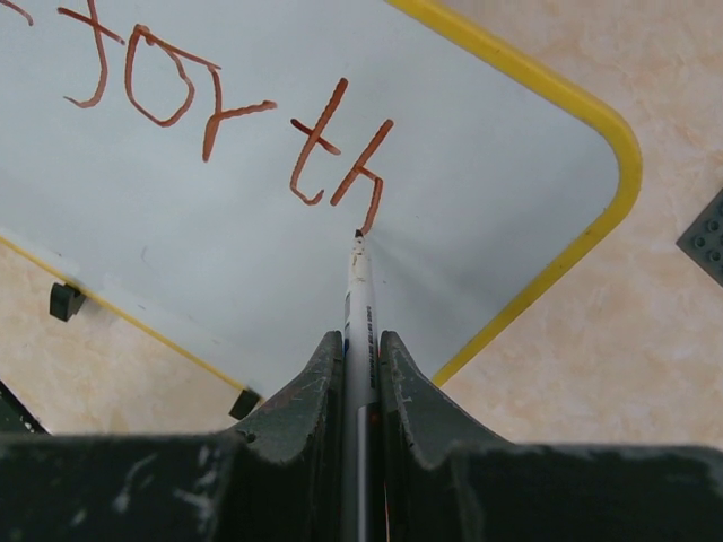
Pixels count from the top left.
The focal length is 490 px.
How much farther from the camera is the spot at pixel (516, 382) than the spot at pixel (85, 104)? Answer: 152 mm.
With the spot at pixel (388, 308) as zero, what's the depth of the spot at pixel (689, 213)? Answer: 144 mm.
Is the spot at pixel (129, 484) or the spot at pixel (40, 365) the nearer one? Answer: The spot at pixel (129, 484).
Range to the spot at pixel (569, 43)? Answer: 361 mm.
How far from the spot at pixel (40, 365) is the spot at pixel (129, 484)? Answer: 410 mm.
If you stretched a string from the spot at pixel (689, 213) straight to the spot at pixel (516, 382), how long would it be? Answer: 185 mm.
